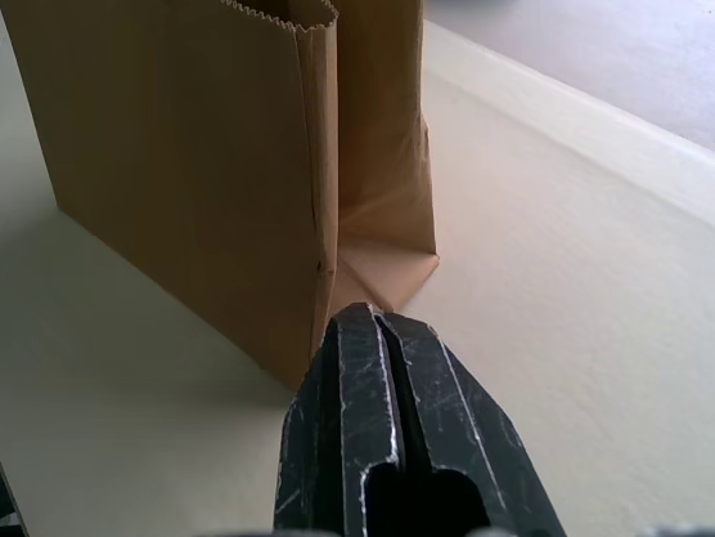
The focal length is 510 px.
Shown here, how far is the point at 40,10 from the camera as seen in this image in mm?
172

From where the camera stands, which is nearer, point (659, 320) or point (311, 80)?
point (311, 80)

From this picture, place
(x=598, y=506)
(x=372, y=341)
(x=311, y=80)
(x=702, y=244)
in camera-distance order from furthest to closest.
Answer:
(x=702, y=244) > (x=598, y=506) > (x=311, y=80) > (x=372, y=341)

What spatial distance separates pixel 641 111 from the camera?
284 millimetres

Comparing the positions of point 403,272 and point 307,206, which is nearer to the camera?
point 307,206

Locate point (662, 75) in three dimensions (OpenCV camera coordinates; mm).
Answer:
(181, -115, 307)

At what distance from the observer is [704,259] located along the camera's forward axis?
0.219 m

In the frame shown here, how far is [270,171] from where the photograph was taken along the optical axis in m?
0.135

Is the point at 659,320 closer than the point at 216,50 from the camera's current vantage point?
No

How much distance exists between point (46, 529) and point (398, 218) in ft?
0.533

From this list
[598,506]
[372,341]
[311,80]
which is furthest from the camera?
[598,506]

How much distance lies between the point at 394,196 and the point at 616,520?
128 mm

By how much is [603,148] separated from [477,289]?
0.382ft

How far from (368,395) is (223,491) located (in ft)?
0.399

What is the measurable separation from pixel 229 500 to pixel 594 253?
0.178m

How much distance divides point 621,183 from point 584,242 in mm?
46

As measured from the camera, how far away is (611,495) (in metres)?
0.161

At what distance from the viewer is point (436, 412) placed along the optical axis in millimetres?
64

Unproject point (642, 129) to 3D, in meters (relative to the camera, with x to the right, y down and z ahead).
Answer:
(0.151, -0.074, 0.274)

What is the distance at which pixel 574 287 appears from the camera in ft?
0.699

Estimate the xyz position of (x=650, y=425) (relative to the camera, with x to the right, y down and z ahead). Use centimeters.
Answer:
(9.9, 5.3, 17.5)

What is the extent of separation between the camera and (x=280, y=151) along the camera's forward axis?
0.425 feet

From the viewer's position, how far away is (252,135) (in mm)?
133
